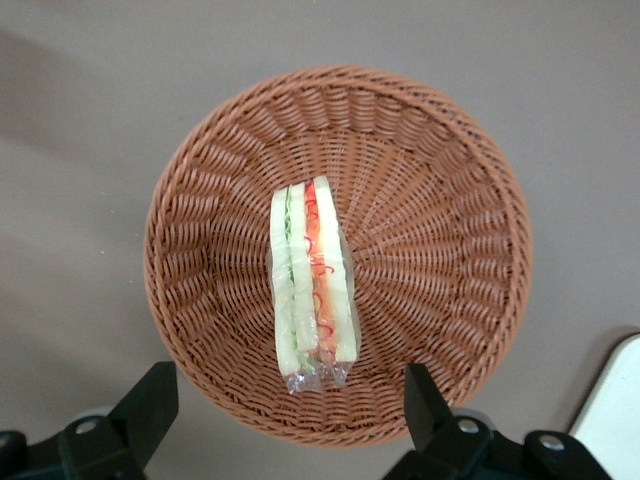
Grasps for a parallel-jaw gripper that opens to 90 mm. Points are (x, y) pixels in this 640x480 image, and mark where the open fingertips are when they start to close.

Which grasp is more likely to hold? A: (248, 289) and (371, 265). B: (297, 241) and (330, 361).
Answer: A

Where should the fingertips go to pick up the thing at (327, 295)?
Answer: [[255, 290], [363, 260]]

